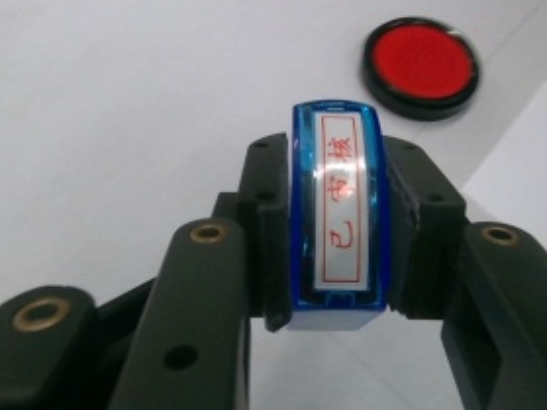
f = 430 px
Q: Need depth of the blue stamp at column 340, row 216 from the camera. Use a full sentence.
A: From the viewpoint of this photo, the blue stamp at column 340, row 216 is 9.7 cm away.
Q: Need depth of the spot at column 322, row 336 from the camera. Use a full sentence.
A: From the viewpoint of this photo, the spot at column 322, row 336 is 18.0 cm away.
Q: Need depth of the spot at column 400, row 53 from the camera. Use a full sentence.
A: From the viewpoint of this photo, the spot at column 400, row 53 is 23.8 cm away.
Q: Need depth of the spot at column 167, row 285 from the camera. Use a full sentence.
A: From the viewpoint of this photo, the spot at column 167, row 285 is 6.6 cm away.
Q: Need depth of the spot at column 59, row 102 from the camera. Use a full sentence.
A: From the viewpoint of this photo, the spot at column 59, row 102 is 23.3 cm away.
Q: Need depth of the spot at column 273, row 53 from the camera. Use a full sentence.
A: From the viewpoint of this photo, the spot at column 273, row 53 is 25.2 cm away.
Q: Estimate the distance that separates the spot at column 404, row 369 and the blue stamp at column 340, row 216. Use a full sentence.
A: The distance separating the spot at column 404, row 369 and the blue stamp at column 340, row 216 is roughly 11.0 cm.
